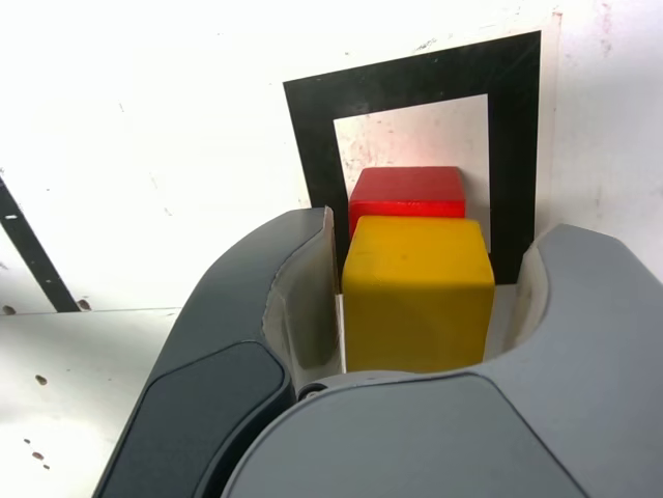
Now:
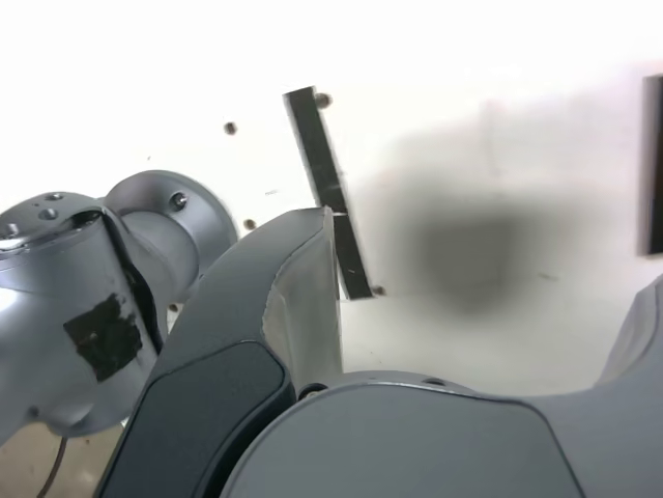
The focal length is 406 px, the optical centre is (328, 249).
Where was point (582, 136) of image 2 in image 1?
[234, 147]
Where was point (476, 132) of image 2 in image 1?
[120, 133]
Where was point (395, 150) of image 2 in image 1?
[45, 149]
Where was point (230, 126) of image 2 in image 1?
out of view
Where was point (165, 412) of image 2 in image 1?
on the gripper
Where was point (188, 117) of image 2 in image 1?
out of view
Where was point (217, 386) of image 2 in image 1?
on the gripper
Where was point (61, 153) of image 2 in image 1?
out of view
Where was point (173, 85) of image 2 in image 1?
out of view
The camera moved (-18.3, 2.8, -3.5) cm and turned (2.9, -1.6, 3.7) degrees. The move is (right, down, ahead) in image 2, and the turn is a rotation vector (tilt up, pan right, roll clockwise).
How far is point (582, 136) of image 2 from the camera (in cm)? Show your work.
In image 1: (234, 147)
Lens distortion: small
With the camera's turn undone = (234, 147) rotated by (-2.9, 1.6, -3.7) degrees = (241, 175)
Disparity in x = 241 − 582 = -341 px
Pixels from centre = 241 − 328 = -87 px
Depth = (focal length × move right − pixels from centre × move ahead) ÷ disparity = (406 × (-18.3) − (-87) × (-3.5)) ÷ (-341) = (-7429.8 − 304.5) ÷ (-341) = -7734.3 ÷ (-341) = 22.7 cm
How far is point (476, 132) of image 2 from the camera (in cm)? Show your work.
In image 1: (120, 133)
Lens distortion: small
With the camera's turn undone = (120, 133) rotated by (-2.9, 1.6, -3.7) degrees = (130, 169)
Disparity in x = 130 − 476 = -346 px
Pixels from centre = 130 − 328 = -198 px
Depth = (focal length × move right − pixels from centre × move ahead) ÷ disparity = (406 × (-18.3) − (-198) × (-3.5)) ÷ (-346) = (-7429.8 − 693) ÷ (-346) = -8122.8 ÷ (-346) = 23.5 cm
